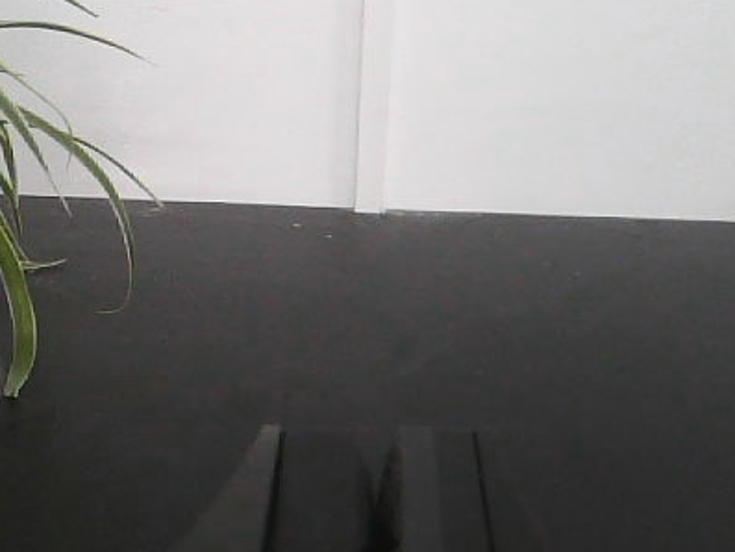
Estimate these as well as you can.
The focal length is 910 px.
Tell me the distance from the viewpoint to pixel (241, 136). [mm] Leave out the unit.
833
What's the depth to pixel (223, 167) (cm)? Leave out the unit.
84.3
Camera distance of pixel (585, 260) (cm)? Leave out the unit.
75.6
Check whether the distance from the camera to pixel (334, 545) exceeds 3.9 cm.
yes
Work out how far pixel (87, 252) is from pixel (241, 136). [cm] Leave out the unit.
19.1
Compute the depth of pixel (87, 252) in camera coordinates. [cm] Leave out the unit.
71.4
